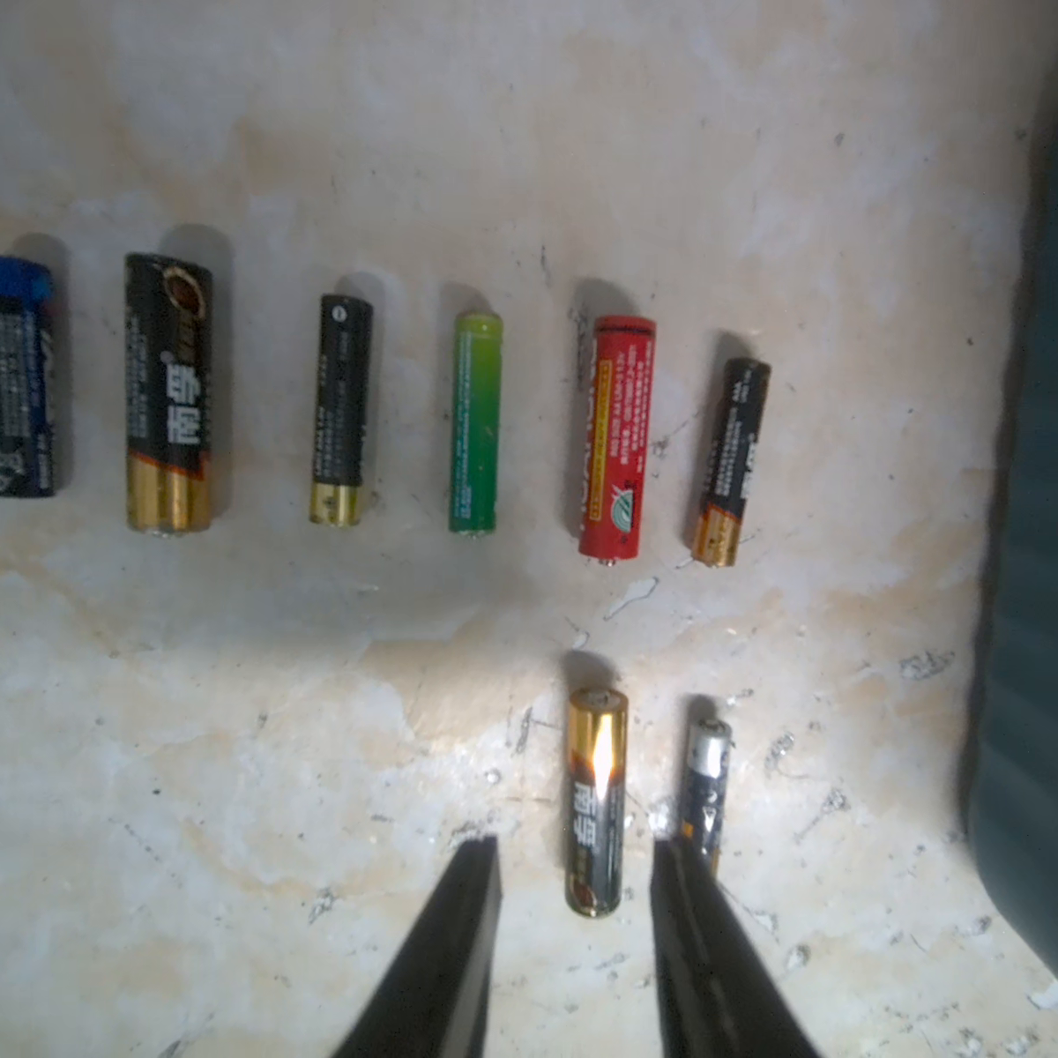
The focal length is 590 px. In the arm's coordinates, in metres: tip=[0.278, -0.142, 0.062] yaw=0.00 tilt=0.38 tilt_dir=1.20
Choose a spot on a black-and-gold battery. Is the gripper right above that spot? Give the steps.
Black-and-gold battery: pixel (595, 815)
Where the gripper would land: (566, 747)
Offset right in the image ≈ 0.006 m
Offset up in the image ≈ -0.015 m
Image right, in the arm's axes = (cos(yaw), sin(yaw)) = (cos(0.00), sin(0.00)) = (1.000, 0.000)
Image up, in the arm's axes = (-sin(yaw), cos(yaw)) = (0.000, 1.000)
Move = offset right × image right + offset up × image up = 0.006 × (1.000, 0.000) + (-0.015) × (0.000, 1.000) = (0.006, -0.015) m
Target = tip + move = (0.278, -0.142) + (0.006, -0.015) = (0.284, -0.157) m
Length of the move = √(0.006² + (-0.015)²) = 0.016 m
Lined up (within 0.02 m)? 0.016 < 0.02, so yes
